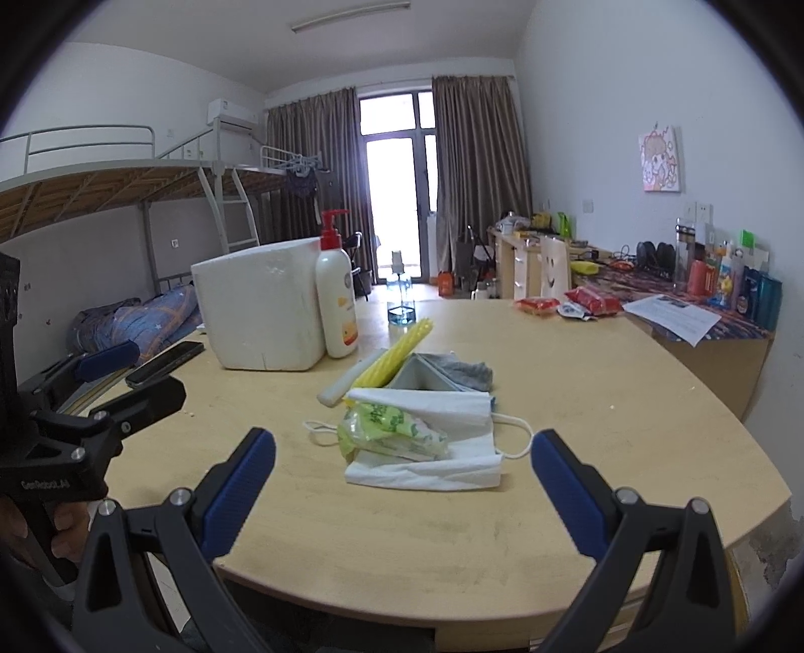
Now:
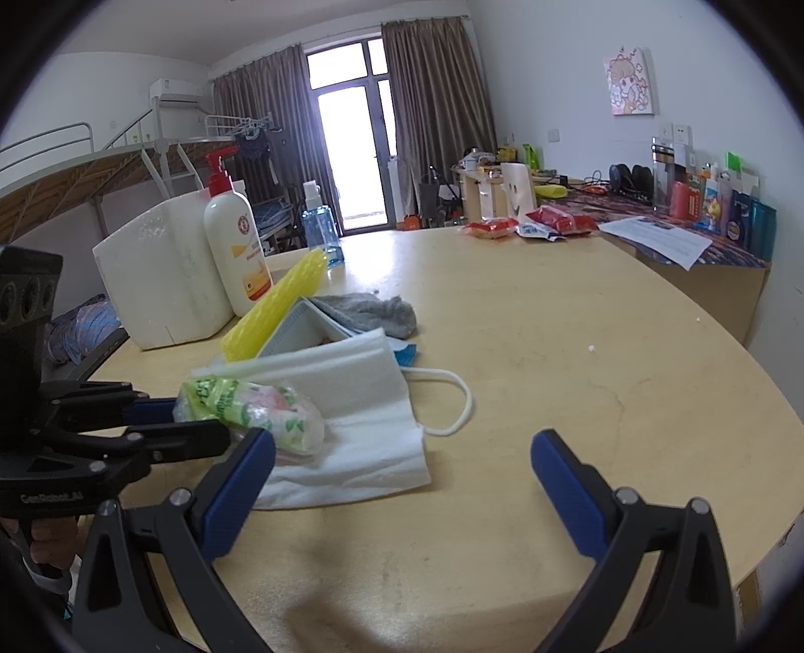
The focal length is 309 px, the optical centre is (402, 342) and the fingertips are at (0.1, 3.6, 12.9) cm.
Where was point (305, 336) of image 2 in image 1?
[411, 382]
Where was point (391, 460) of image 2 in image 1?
[479, 467]
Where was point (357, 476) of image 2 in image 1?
[455, 473]
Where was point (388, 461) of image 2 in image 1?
[477, 467]
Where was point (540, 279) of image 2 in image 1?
[577, 354]
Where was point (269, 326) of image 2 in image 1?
[392, 371]
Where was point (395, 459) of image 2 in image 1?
[482, 466]
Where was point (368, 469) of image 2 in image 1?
[462, 470]
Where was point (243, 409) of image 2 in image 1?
[412, 426]
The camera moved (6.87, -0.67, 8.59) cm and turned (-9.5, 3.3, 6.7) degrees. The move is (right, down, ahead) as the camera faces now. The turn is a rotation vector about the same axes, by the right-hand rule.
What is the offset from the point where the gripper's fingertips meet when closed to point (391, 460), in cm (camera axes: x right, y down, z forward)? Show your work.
Match in image 1: (479, 467)
Lens distortion: too large to triangulate
Depth ≈ 13.0 cm
Right of the camera ≈ -0.5 cm
Down from the camera ≈ 5.3 cm
From the fingertips = (right, down, depth) - fingertips = (-0.5, 5.3, 13.0) - (0.1, 3.6, 12.9) = (-0.6, 1.7, 0.1) cm
Between the fingers? maybe
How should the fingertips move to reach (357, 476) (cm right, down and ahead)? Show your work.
Match in image 1: (455, 473)
Lens distortion: too large to triangulate
Depth ≈ 13.0 cm
Right of the camera ≈ -2.1 cm
Down from the camera ≈ 6.1 cm
From the fingertips = (right, down, depth) - fingertips = (-2.1, 6.1, 13.0) - (0.1, 3.6, 12.9) = (-2.2, 2.5, 0.1) cm
Between the fingers? no
